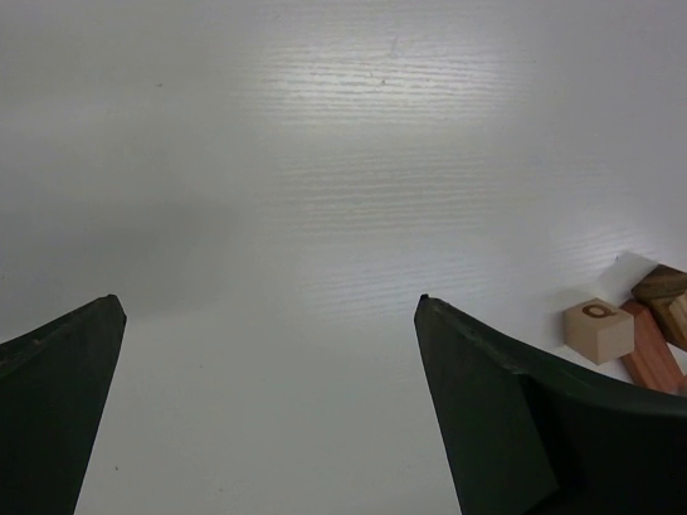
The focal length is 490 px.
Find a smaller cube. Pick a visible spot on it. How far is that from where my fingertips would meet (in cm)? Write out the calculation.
Where the fingertips would meet: pixel (266, 308), depth ≈ 14.9 cm
Smaller cube: pixel (599, 329), depth ≈ 32.0 cm
Forward = object depth - fingertip depth = 32.0 - 14.9 = 17.1 cm
Right of the fingertips ≈ 21.0 cm
Down from the fingertips ≈ 3.5 cm
Straight-line distance = √(forward² + right² + down²) = √(17.1² + 21.0² + 3.5²) = 27.3 cm
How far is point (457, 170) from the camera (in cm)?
29.2
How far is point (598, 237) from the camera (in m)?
0.332
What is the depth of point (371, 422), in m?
0.336
